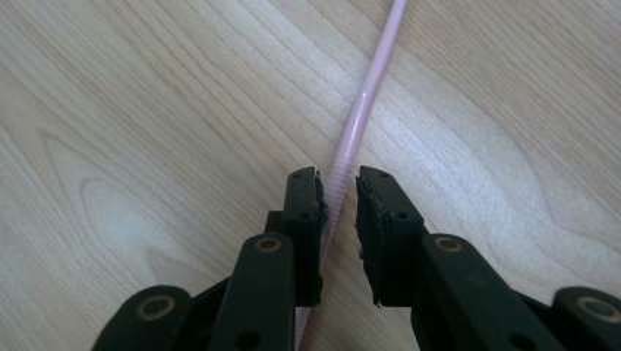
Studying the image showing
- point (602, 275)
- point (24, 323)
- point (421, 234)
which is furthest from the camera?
point (24, 323)

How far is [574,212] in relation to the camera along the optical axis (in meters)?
0.117

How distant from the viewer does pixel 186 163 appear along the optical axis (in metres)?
0.133

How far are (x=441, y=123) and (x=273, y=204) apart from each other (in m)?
0.073

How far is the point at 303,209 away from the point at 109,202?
0.102 meters

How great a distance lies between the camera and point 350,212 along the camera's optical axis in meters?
0.112

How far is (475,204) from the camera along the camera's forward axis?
4.74 inches

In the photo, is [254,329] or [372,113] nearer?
[254,329]

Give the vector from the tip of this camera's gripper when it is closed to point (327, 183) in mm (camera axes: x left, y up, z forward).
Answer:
(2, 5, 10)

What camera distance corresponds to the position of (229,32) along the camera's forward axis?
0.133 metres

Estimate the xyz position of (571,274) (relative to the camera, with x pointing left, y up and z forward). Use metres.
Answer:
(-0.097, -0.036, 0.116)

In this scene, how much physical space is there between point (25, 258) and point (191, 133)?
0.306ft

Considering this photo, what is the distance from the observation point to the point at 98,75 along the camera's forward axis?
0.456ft

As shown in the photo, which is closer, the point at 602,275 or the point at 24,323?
the point at 602,275

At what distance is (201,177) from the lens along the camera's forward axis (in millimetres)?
132

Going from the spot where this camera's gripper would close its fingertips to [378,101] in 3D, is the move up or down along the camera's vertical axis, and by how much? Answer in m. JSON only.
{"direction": "up", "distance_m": 0.038}

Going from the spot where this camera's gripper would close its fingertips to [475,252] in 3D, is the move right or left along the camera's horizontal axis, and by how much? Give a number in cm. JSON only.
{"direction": "right", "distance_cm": 2.7}

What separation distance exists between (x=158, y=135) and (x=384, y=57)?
99mm

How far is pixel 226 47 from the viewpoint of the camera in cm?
13.3

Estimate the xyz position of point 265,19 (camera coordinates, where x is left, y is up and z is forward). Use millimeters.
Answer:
(18, 65, 132)

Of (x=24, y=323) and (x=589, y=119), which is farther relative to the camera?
(x=24, y=323)

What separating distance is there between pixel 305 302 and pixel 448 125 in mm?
87

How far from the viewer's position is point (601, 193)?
0.116m

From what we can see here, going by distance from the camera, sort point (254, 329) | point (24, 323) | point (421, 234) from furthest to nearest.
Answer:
point (24, 323) > point (421, 234) > point (254, 329)

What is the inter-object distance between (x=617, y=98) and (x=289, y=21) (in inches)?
5.02

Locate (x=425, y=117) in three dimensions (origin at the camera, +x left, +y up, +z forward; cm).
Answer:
(-4.5, 2.3, 12.3)

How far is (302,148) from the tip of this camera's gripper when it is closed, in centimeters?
2.8
